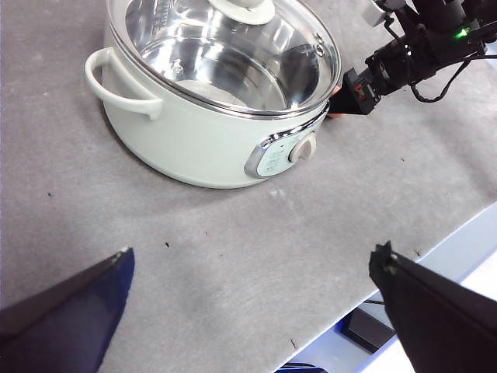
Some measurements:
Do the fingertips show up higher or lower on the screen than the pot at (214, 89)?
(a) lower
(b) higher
(a) lower
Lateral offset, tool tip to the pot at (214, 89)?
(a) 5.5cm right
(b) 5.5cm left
(b) 5.5cm left
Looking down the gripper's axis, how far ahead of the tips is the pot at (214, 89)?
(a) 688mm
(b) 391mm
(b) 391mm
